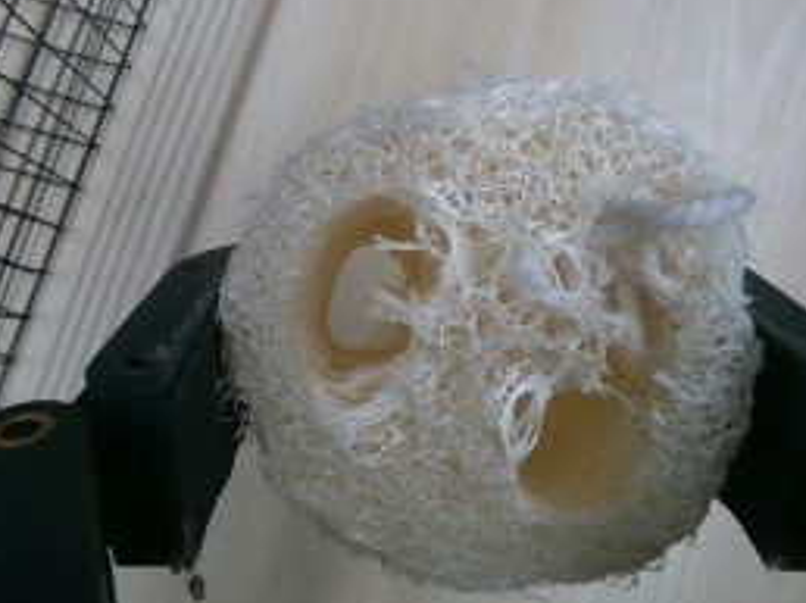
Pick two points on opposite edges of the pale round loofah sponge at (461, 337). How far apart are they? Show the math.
Actual span: about 5.9 cm
Edges: (228, 352), (749, 320)
Span in pixels = sqrt((749 - 228)^2 + (352 - 320)^2) = 522 px
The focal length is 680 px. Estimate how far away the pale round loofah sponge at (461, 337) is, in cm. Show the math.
Distance from the camera = focal length * actual span / span in pixels = 680 * 5.9 / 522 = 7.7 cm
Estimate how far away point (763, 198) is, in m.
0.207
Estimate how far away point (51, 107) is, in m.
0.204
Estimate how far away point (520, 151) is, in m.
0.073
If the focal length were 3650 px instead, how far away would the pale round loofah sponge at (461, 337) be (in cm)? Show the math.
Distance from the camera = focal length * actual span / span in pixels = 3650 * 5.9 / 522 = 41.3 cm
